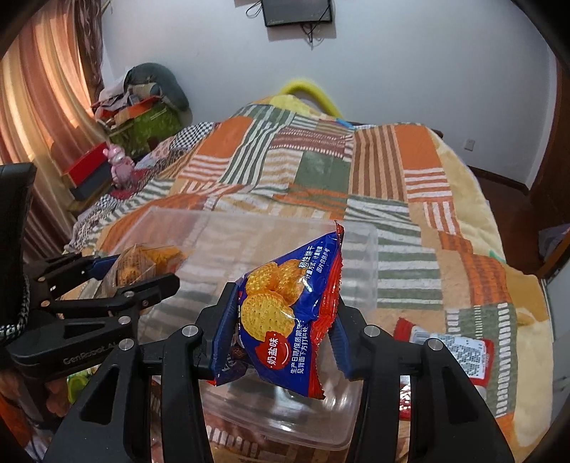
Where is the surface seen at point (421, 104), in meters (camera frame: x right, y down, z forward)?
(0.933, -0.861, 1.009)

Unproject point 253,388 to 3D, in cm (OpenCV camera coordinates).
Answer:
(-2.1, 12.6, 15.0)

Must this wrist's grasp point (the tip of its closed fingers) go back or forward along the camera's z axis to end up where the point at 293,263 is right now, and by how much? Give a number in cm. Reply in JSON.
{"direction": "back", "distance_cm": 2.5}

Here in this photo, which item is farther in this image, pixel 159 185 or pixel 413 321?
pixel 159 185

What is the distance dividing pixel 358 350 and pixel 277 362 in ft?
0.113

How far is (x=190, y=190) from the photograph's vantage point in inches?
19.07

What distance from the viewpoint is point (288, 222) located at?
297 mm

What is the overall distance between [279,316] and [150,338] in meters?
0.204

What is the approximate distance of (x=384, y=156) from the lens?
457 mm

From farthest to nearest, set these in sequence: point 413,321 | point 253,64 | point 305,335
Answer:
point 253,64 > point 413,321 > point 305,335

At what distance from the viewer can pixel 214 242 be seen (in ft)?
0.965

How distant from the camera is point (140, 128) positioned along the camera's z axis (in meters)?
1.143

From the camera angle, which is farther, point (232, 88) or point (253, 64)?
point (232, 88)

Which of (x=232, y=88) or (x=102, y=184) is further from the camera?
(x=232, y=88)

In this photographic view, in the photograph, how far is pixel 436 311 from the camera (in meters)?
0.163

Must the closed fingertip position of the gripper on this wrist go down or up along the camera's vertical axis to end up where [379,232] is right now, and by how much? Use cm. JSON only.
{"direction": "up", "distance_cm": 4.2}

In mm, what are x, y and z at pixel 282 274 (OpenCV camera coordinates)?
(2, 18, 101)

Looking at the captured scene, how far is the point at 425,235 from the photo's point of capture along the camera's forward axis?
27.1cm

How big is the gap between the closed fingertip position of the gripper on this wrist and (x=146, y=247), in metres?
0.111

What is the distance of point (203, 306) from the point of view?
218mm

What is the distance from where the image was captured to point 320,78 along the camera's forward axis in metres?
1.104

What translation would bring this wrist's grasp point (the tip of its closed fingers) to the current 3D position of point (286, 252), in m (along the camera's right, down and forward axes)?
(0.008, -0.018, 0.129)

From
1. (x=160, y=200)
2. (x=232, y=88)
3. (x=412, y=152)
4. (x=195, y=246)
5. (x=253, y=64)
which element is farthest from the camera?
(x=232, y=88)

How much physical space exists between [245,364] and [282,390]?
0.258 ft

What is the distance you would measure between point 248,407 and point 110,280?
0.145 metres

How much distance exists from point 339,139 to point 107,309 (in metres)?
0.574
